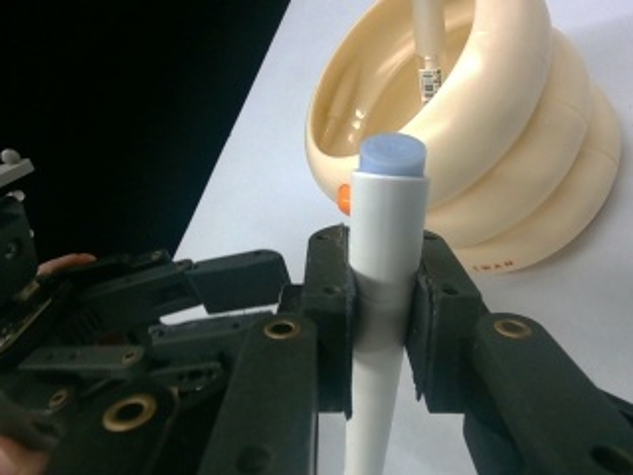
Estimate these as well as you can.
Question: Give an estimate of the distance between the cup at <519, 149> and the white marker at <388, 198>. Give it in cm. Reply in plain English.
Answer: It comes to 7.8 cm.

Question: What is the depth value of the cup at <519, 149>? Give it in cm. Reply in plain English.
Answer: It's about 13.4 cm away.

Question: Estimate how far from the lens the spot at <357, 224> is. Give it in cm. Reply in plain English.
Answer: It's roughly 8.6 cm from the lens.

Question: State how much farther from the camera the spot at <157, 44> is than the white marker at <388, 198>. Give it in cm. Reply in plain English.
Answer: Depth difference is 93.4 cm.

